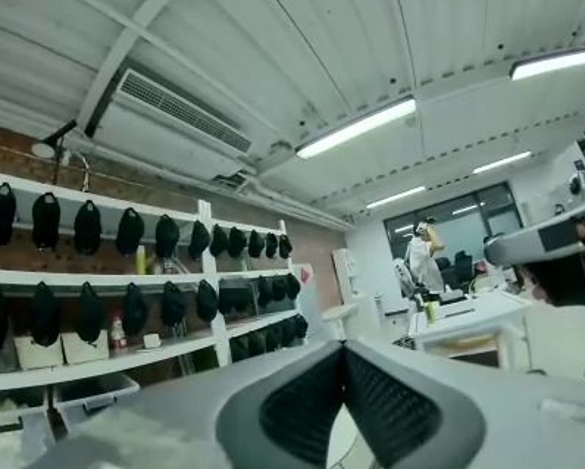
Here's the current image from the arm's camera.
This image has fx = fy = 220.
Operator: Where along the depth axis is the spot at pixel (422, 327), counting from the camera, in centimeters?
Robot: 125.2
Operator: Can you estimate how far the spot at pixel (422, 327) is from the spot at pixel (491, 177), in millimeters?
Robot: 4783
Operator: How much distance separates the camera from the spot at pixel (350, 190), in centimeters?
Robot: 396.9
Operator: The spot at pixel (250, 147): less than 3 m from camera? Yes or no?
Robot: yes
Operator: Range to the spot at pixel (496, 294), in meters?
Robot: 1.243
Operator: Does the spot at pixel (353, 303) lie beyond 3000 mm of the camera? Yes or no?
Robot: yes
